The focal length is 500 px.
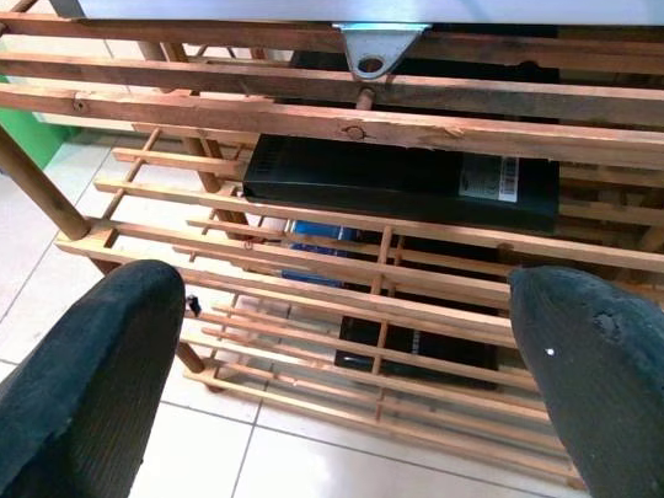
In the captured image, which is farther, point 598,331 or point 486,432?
point 486,432

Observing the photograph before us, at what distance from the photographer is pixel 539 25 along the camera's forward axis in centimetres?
25.4

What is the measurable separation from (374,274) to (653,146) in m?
0.21

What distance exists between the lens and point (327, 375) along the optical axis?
2.654 ft

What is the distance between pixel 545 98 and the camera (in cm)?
23.7

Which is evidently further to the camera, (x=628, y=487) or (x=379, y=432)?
(x=379, y=432)

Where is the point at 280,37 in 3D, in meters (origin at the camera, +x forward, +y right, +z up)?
(0.280, -0.030, 0.121)

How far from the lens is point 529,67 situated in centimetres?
27.3

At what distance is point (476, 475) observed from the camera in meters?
0.75

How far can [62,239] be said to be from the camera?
0.48 m

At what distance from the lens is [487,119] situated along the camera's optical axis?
228 mm

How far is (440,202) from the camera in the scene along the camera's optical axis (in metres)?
0.38

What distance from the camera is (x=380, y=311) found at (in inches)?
16.00

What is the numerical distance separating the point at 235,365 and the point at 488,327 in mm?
505

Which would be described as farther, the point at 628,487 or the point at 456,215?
the point at 456,215

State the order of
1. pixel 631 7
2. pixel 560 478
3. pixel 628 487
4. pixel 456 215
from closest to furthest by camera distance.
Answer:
1. pixel 628 487
2. pixel 631 7
3. pixel 456 215
4. pixel 560 478

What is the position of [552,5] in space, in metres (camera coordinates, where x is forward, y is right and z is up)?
(0.233, 0.103, 0.114)

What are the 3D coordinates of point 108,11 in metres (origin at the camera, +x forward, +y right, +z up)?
(0.285, -0.133, 0.141)

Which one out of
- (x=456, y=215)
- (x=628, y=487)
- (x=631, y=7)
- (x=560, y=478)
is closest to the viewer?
(x=628, y=487)

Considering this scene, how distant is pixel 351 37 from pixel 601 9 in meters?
0.12

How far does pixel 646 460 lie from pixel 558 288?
2.9cm

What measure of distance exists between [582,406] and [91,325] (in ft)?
0.24

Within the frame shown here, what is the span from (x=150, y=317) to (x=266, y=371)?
751 millimetres
